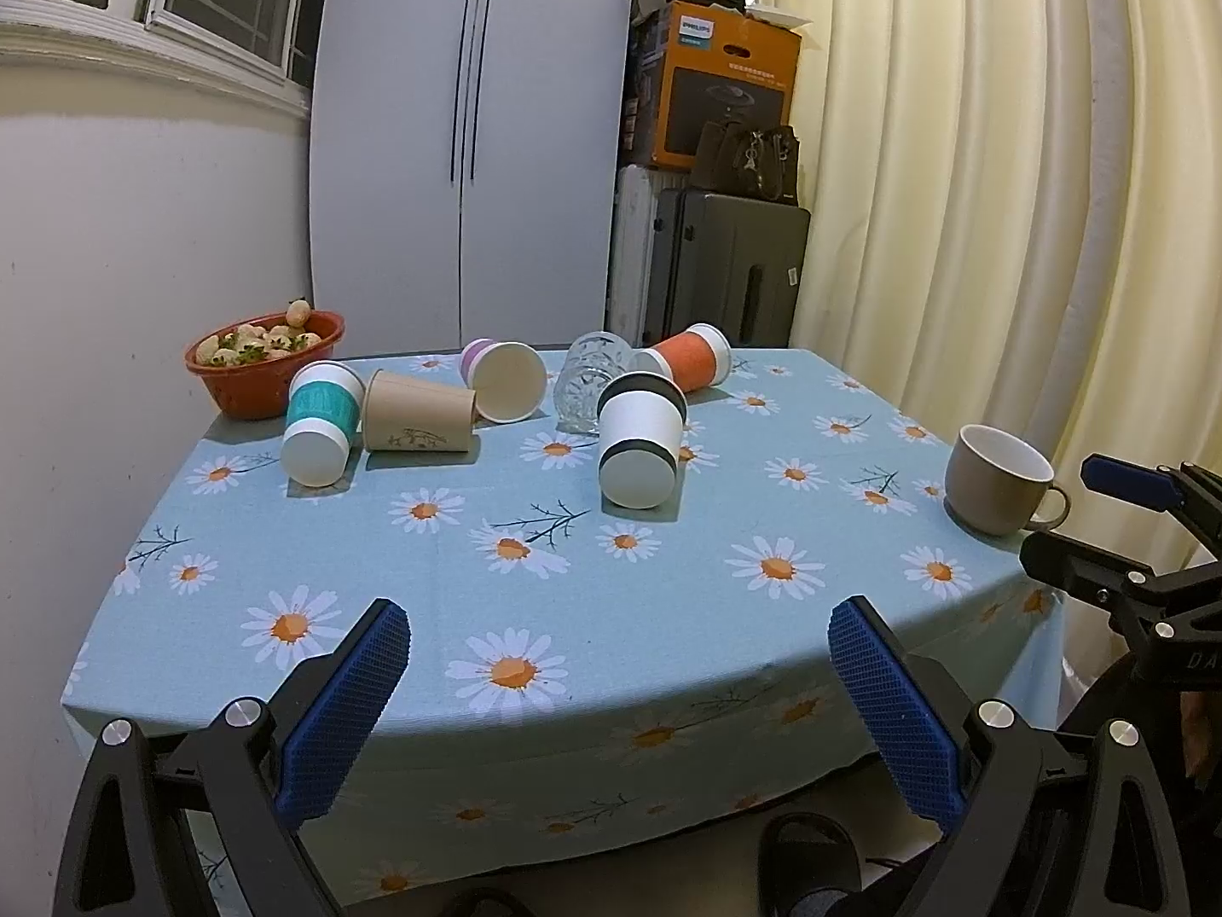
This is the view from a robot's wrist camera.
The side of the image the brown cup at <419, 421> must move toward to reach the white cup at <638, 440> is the right.
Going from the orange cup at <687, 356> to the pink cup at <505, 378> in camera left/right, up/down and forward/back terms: 0.172 metres to the left, 0.032 metres down and 0.070 metres back.
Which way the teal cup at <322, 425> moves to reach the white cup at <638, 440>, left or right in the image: right.
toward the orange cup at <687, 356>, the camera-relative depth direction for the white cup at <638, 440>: farther
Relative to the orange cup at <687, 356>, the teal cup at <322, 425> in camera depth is closer.
